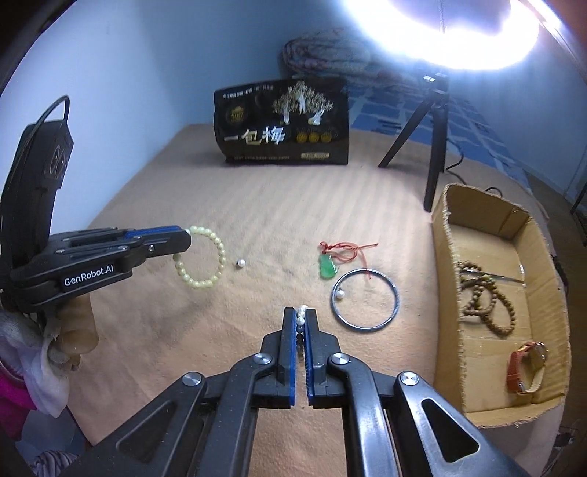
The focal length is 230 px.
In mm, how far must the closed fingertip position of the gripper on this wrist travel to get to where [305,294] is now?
103

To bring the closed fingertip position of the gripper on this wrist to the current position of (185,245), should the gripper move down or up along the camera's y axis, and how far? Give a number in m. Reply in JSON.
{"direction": "up", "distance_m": 0.044}

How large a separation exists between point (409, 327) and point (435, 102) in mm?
291

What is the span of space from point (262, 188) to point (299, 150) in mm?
93

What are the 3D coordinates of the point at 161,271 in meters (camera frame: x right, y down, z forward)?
(-0.183, 0.023, 0.271)

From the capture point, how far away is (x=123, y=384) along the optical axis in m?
0.179

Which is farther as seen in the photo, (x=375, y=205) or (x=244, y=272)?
(x=375, y=205)

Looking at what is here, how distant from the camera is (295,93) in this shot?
11.49 inches

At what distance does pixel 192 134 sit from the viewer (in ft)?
1.742

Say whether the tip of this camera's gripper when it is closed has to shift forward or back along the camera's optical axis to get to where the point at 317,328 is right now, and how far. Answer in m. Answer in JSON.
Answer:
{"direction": "back", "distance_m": 0.026}

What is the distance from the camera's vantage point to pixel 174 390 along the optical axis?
0.056 metres

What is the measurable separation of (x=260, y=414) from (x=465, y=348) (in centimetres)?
20.8

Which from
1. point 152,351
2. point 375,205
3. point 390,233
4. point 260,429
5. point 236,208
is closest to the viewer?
point 260,429

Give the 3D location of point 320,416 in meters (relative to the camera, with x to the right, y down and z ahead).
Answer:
(0.022, 0.140, 0.159)

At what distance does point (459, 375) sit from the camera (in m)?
0.110

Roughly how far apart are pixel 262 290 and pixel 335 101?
0.301 meters

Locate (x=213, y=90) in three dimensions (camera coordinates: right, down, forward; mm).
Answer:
(-282, -570, 589)

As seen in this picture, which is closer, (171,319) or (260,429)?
(260,429)

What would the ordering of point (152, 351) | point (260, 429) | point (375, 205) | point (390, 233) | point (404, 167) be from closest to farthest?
point (260, 429) → point (152, 351) → point (390, 233) → point (375, 205) → point (404, 167)

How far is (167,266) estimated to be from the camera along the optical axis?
0.274m

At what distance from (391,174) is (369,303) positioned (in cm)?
24.1

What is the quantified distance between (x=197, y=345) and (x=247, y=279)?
93 millimetres

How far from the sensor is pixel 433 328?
7.42 inches

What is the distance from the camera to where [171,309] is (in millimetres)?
235

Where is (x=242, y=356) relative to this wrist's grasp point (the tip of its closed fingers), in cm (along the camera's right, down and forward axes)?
(-5.2, 6.2, 7.0)

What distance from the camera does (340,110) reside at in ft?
0.981

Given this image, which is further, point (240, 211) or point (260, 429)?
point (240, 211)
